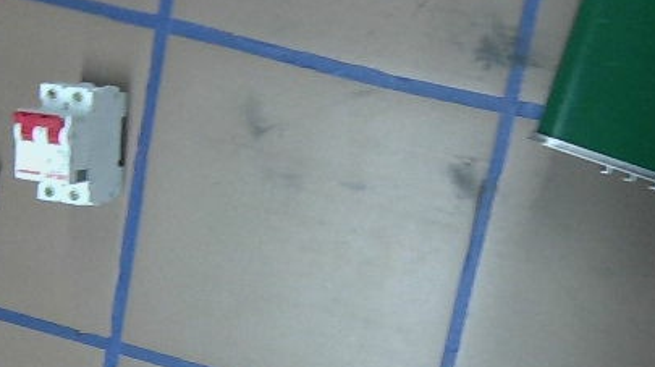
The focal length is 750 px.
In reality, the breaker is 7.3 cm wide.
